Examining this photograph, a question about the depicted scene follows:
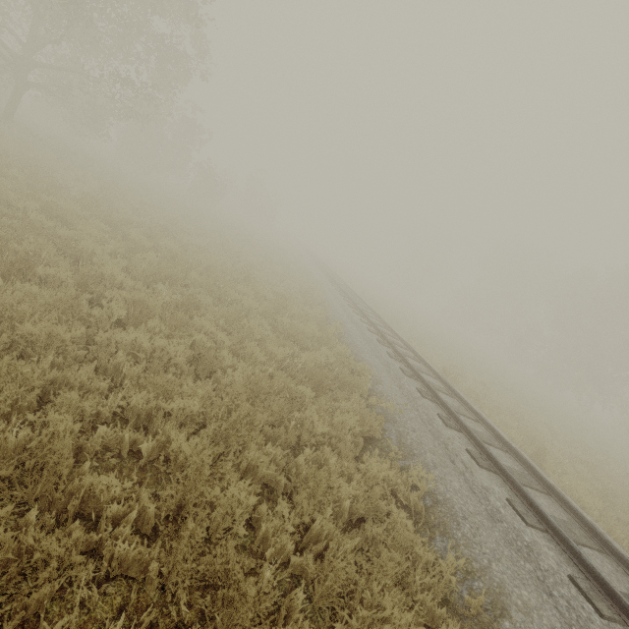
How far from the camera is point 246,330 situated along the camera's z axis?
7309 mm

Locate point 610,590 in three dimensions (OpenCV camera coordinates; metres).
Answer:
(3.97, 3.70, 4.22)

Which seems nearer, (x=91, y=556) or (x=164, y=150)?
(x=91, y=556)

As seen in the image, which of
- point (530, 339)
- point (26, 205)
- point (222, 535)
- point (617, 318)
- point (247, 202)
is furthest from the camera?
point (247, 202)

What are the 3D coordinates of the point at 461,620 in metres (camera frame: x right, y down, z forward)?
(1.63, 3.40, 3.49)

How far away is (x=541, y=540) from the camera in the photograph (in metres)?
4.86

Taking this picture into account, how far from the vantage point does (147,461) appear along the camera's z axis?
350 cm

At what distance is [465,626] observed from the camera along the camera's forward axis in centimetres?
344

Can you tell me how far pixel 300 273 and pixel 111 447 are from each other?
16019 mm

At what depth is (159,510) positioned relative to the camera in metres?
2.95

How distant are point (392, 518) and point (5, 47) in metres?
23.1

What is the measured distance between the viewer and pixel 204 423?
14.6ft

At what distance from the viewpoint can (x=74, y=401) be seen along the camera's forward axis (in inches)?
129

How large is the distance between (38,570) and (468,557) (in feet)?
14.9

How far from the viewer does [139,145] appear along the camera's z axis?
25.5m

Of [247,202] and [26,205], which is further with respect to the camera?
[247,202]

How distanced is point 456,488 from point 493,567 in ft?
4.35

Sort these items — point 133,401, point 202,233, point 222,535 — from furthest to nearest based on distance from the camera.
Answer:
point 202,233 → point 133,401 → point 222,535

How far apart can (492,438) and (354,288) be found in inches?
929

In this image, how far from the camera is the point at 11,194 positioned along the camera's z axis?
23.0 ft

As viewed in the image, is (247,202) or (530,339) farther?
(247,202)

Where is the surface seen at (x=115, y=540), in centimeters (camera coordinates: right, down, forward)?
(-161, 183, 254)
